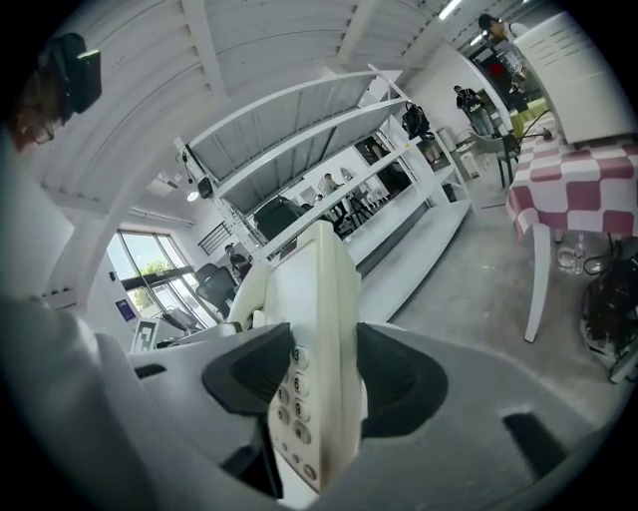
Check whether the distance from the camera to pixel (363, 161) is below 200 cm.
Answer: no
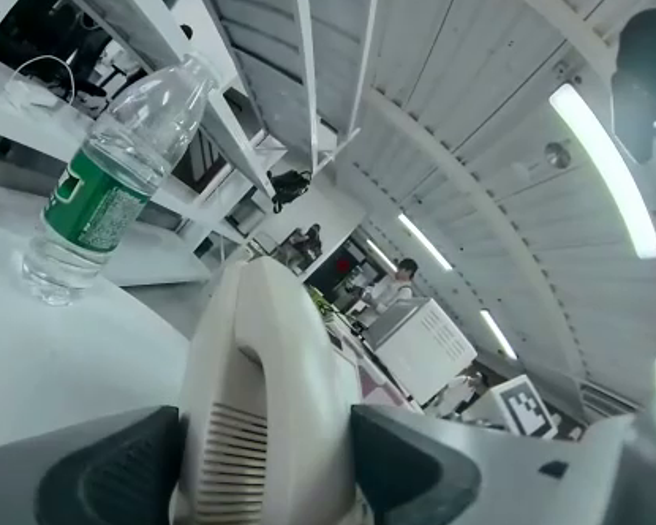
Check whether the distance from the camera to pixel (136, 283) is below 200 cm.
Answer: yes
